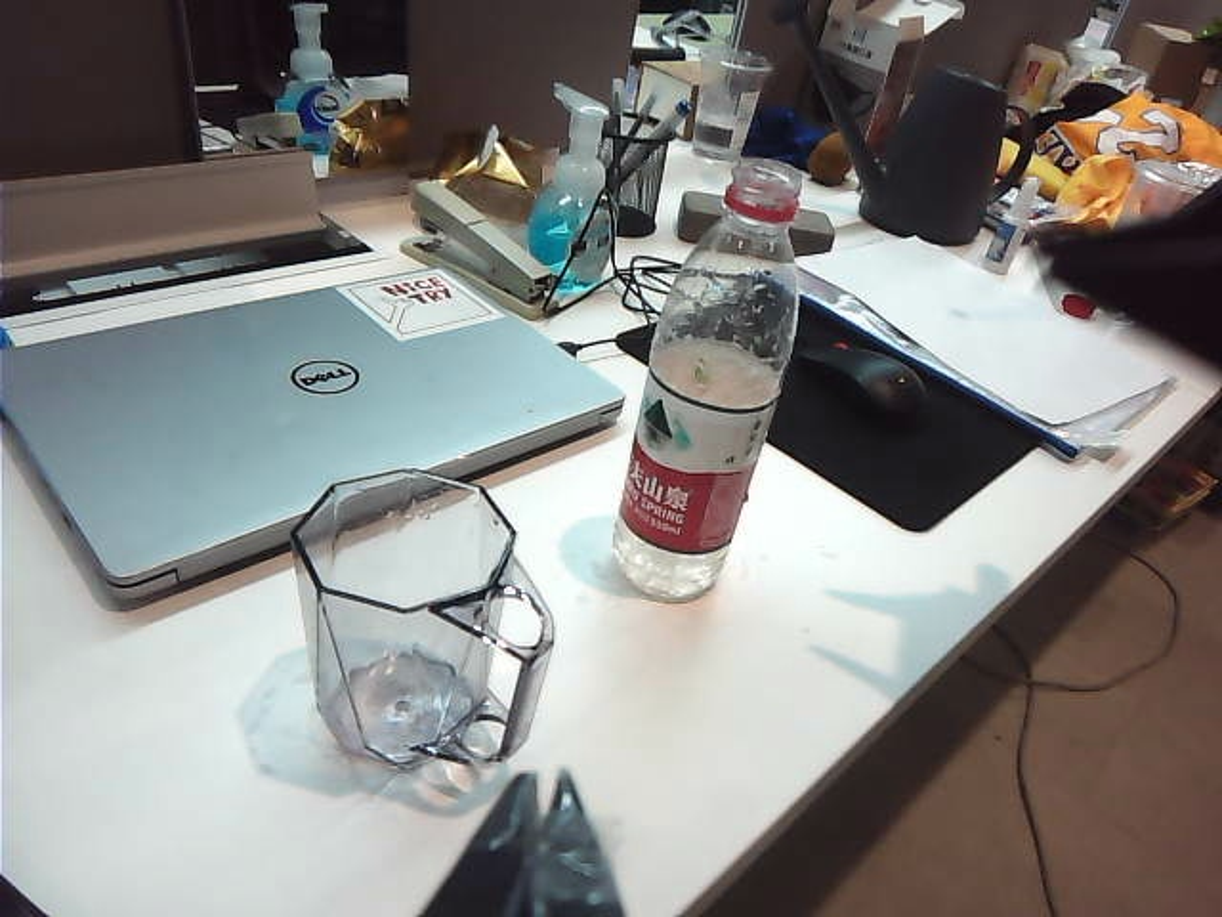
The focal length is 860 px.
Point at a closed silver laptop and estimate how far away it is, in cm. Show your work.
Pixel: (268, 411)
Endpoints: (47, 489), (504, 315)
Span in pixels = sqrt((504 - 47)^2 + (489 - 315)^2) = 489 px
Real span ≈ 31.6 cm
Distance from the camera = focal length * real span / span in pixels = 860 * 31.6 / 489 = 55.6 cm
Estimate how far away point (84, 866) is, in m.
0.310
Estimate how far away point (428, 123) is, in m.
0.869
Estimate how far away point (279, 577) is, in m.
0.435
